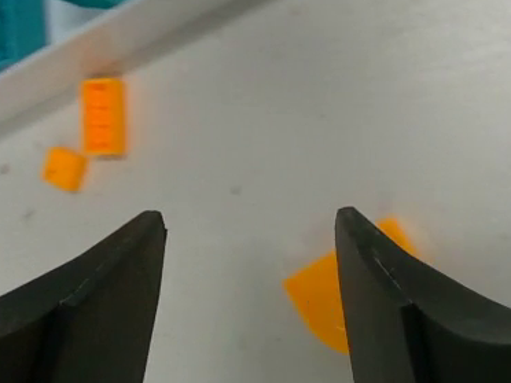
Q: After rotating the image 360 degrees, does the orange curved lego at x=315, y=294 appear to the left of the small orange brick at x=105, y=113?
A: no
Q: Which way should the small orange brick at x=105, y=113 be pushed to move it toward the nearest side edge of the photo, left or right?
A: left
